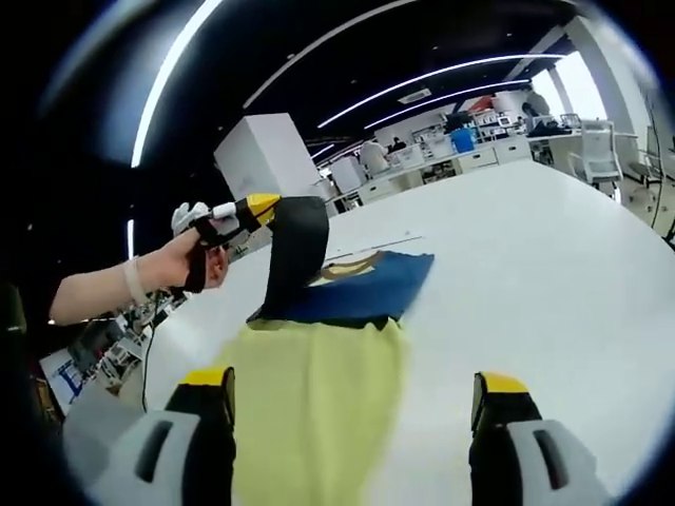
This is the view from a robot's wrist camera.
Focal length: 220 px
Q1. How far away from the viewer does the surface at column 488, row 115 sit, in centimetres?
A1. 410.3cm

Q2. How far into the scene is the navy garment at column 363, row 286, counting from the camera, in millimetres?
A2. 341mm

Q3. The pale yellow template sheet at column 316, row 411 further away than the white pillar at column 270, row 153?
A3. no

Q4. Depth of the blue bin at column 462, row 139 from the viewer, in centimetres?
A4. 180.8cm

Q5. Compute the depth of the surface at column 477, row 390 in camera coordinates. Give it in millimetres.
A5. 84mm

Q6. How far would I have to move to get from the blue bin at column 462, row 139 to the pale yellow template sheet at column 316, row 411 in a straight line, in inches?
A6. 98.3in

